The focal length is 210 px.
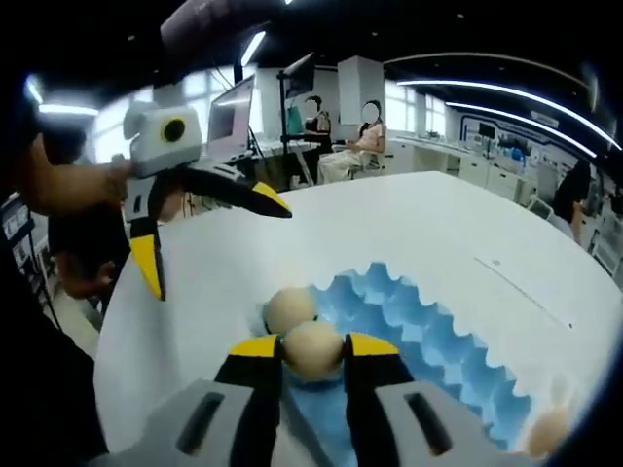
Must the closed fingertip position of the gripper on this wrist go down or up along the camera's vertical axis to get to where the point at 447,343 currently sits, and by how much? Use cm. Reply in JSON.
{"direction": "down", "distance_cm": 3.4}

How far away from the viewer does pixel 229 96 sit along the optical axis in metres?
0.515

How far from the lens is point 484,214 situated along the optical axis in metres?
0.401

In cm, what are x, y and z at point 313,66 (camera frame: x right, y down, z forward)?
(-0.1, -127.0, 109.2)

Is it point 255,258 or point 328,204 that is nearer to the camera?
point 255,258

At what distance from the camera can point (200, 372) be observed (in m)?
0.136

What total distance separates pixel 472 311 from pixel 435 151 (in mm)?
3433

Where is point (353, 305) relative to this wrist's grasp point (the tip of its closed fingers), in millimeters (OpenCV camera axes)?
(25, 4, 50)

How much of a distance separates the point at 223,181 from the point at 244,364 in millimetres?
174

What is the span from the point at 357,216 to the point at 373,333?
277 millimetres

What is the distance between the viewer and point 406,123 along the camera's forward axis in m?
4.604

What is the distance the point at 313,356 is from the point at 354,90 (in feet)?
14.511

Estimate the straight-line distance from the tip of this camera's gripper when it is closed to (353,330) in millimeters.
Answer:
42

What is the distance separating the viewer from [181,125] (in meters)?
0.133

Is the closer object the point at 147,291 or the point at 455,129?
the point at 147,291

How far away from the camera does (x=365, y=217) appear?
15.44 inches

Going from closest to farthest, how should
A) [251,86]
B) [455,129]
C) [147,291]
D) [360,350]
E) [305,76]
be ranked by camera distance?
[360,350] < [147,291] < [251,86] < [305,76] < [455,129]

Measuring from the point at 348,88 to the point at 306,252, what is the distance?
4.421 meters

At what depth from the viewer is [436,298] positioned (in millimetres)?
203

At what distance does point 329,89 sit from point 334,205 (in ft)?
15.627

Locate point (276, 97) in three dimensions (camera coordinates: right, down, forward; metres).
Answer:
(-0.777, -2.981, 3.469)

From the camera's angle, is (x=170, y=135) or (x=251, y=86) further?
(x=251, y=86)

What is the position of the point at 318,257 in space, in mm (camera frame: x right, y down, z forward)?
(7, 24, 288)

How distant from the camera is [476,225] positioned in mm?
353

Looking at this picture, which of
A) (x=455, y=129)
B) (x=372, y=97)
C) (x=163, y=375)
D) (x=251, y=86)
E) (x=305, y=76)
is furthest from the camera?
(x=455, y=129)

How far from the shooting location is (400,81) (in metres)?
3.964

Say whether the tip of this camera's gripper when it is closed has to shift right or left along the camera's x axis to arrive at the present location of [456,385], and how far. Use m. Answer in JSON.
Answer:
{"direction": "right", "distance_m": 0.086}
